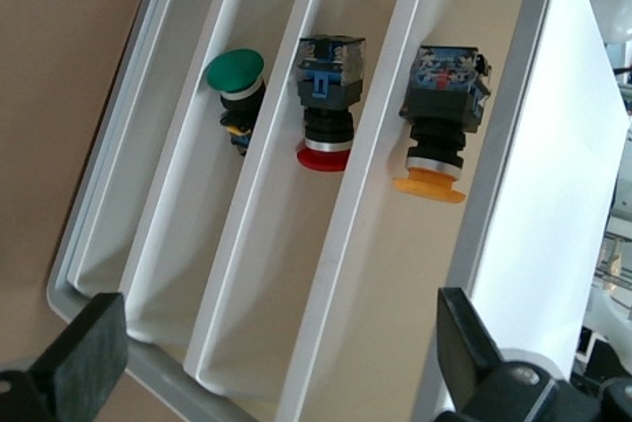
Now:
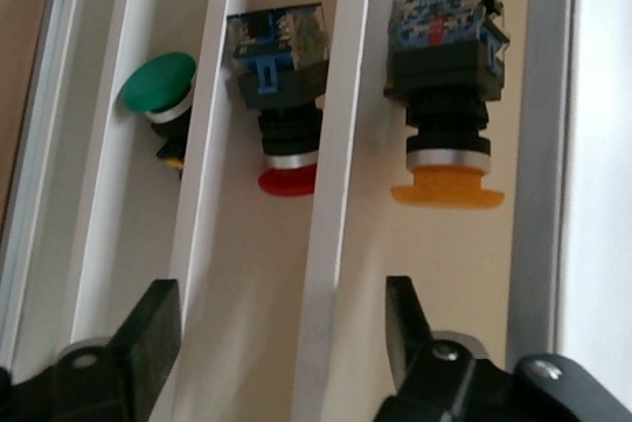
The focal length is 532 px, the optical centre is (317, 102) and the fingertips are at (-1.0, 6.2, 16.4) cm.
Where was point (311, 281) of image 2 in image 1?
[332, 229]
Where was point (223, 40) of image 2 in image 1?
[294, 54]
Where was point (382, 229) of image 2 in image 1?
[382, 203]
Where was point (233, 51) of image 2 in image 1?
[299, 63]
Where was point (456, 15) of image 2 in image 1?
[457, 72]
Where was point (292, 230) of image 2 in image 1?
[316, 192]
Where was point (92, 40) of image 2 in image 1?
[179, 23]
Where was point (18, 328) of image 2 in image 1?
[94, 230]
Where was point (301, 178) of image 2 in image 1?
[328, 160]
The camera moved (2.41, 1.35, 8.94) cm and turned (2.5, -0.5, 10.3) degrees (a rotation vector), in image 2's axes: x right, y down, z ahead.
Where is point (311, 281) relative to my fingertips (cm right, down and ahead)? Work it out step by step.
In image 1: (332, 229)
Lens distortion: small
Without the rotation = (332, 229) rotated by (-2.5, 0.5, -10.3) degrees = (362, 249)
Shift in x = 362 - 311 = 51 px
Pixels from centre = 362 - 317 = 45 px
Depth = (focal length * move right - pixels from centre * move ahead) / shift = (532 * 2.41 - 45 * 8.94) / 51 = (1282.12 - 402.3) / 51 = 879.82 / 51 = 17.3 cm
Right of the camera = (x - centre x) * depth / focal length = (311 - 317) * 17.3 / 532 = -0.2 cm
Down from the camera = (y - centre y) * depth / focal length = (281 - 102) * 17.3 / 532 = 5.8 cm
From the fingertips = (right, down, depth) - fingertips = (-0.2, 5.8, 17.3) - (-1.0, 6.2, 16.4) = (0.8, -0.4, 0.9) cm
Between the fingers? maybe
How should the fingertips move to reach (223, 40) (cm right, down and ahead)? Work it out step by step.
In image 1: (294, 54)
Lens distortion: small
Without the rotation = (294, 54) rotated by (-2.5, 0.5, -10.3) degrees = (293, 82)
Shift in x = 293 - 223 = 70 px
Pixels from centre = 293 - 317 = -24 px
Depth = (focal length * move right - pixels from centre * move ahead) / shift = (532 * 2.41 - (-24) * 8.94) / 70 = (1282.12 - (-214.56)) / 70 = 1496.68 / 70 = 21.4 cm
Right of the camera = (x - centre x) * depth / focal length = (223 - 317) * 21.4 / 532 = -3.8 cm
Down from the camera = (y - centre y) * depth / focal length = (40 - 102) * 21.4 / 532 = -2.5 cm
From the fingertips = (right, down, depth) - fingertips = (-3.8, -2.5, 21.4) - (-1.0, 6.2, 16.4) = (-2.8, -8.7, 5.0) cm
Between the fingers? no
